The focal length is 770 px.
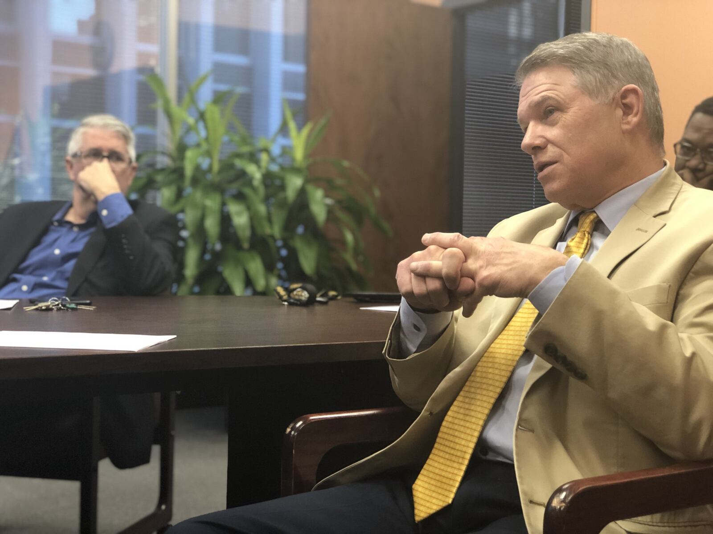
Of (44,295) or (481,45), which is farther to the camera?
(481,45)

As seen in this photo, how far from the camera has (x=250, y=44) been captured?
4980mm

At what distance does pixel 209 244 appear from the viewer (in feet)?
13.3

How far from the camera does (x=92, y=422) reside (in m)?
2.01

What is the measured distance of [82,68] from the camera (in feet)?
15.1

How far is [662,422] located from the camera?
40.9 inches

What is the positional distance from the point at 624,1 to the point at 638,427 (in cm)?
132

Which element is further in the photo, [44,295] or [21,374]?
[44,295]

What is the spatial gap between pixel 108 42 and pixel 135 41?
0.16m

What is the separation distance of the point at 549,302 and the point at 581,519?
30 centimetres

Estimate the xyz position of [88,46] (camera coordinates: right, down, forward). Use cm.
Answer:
(-162, -133, 462)

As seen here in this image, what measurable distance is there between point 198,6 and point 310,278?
1995mm

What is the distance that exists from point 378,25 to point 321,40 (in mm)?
431

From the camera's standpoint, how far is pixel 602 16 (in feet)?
6.47

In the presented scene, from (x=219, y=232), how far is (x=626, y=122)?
289 centimetres

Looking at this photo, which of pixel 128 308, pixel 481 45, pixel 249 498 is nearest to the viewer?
pixel 249 498

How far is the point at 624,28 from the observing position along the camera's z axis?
1.96 meters

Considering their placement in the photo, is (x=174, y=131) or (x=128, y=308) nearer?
(x=128, y=308)

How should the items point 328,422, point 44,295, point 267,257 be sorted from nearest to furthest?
point 328,422
point 44,295
point 267,257

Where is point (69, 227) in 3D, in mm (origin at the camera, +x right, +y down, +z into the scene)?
(-1151, -158, 3068)

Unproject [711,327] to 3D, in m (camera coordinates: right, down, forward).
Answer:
(0.50, 0.09, 1.08)

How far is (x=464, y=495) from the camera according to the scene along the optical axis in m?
1.23

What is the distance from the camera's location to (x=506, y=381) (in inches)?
50.7
